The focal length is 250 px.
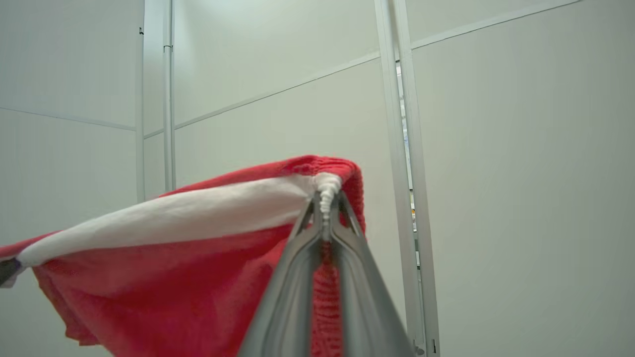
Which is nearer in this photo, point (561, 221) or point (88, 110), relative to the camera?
point (561, 221)

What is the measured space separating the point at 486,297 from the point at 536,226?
0.584ft

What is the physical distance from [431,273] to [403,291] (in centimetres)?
8.1

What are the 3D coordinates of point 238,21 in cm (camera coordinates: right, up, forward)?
(-25.9, 52.2, 79.9)

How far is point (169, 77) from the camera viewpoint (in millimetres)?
928

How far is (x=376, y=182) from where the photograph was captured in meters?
0.60

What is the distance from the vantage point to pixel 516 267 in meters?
0.48

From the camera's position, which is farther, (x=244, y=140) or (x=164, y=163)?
(x=164, y=163)

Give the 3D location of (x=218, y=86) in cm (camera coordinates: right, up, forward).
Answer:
(-33.6, 31.2, 82.8)

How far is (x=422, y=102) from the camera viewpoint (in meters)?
0.57

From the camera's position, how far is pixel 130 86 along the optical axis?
903mm

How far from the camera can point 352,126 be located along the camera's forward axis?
24.94 inches

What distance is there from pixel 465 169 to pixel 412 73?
10.08 inches

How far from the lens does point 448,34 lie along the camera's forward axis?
54.5 centimetres

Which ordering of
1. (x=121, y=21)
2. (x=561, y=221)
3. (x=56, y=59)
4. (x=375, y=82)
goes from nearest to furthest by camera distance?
(x=561, y=221) → (x=375, y=82) → (x=56, y=59) → (x=121, y=21)

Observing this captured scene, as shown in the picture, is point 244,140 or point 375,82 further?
point 244,140

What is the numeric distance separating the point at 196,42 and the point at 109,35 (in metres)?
0.32

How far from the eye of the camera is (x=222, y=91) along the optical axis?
81.9 centimetres

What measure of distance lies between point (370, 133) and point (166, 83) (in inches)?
31.58

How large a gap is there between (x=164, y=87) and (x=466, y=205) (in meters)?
1.06

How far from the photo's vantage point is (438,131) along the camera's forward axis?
1.813 feet

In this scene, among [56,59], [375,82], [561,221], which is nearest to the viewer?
[561,221]

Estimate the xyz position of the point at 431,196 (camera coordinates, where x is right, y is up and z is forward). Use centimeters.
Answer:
(26.4, -4.3, 55.5)
